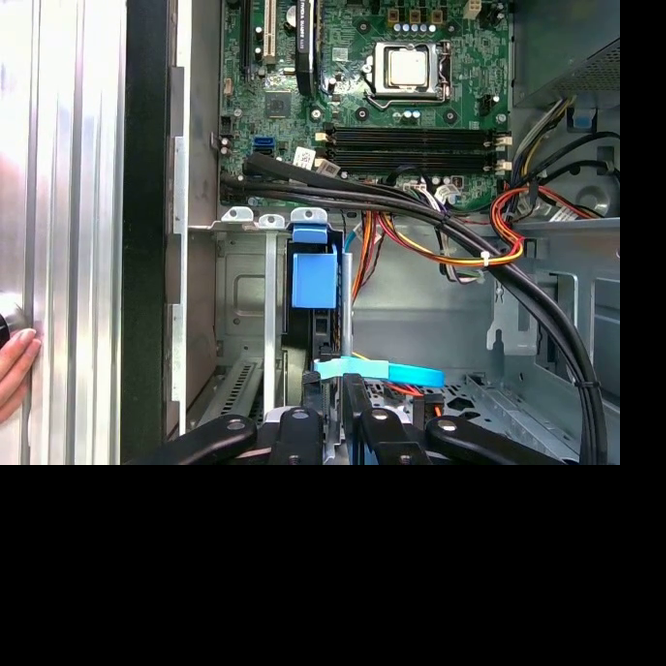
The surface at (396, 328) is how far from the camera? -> 34.1 cm
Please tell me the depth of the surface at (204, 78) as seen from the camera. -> 28.8 cm
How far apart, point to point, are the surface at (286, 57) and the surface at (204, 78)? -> 7.9 cm
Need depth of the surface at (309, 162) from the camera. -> 25.7 cm
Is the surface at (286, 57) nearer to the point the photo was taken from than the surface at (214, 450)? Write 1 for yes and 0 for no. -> 0
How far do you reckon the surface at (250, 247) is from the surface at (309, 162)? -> 11.3 cm
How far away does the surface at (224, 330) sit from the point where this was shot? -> 33.5 cm
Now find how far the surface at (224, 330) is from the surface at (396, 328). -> 15.2 cm
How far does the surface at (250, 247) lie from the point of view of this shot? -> 33.7 cm
